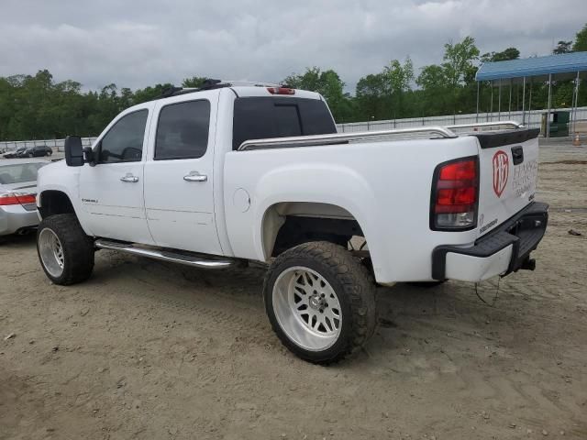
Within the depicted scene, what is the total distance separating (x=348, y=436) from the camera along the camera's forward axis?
2760 millimetres

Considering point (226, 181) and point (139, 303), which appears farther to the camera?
point (139, 303)

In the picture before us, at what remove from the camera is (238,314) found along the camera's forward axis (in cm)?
456

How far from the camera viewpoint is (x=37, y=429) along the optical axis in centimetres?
298

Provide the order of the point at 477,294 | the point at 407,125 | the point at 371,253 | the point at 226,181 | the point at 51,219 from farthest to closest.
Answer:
the point at 407,125, the point at 51,219, the point at 477,294, the point at 226,181, the point at 371,253

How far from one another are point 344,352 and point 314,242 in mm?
801

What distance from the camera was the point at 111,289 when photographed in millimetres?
5516

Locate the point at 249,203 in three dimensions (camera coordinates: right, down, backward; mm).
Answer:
(-341, -123, -3695)

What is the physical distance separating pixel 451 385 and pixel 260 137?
2.49 meters

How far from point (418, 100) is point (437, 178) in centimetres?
5590

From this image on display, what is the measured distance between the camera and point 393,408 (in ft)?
9.84

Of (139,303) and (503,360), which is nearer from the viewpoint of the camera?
(503,360)

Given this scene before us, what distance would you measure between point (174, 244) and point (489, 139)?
2.87 metres

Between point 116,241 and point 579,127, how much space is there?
3274 cm

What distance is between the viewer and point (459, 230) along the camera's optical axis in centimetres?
289

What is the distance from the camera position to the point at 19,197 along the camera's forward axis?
306 inches

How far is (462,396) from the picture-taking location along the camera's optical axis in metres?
3.08

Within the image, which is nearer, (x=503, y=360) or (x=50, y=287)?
(x=503, y=360)

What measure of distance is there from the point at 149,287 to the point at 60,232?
45.2 inches

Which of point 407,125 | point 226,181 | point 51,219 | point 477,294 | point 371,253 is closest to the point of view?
point 371,253

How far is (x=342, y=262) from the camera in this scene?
3266 mm

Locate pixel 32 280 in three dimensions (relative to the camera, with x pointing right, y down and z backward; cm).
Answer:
(-327, 75, -603)

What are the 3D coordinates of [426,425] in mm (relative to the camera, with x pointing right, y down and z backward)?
(777, 1206, -2822)
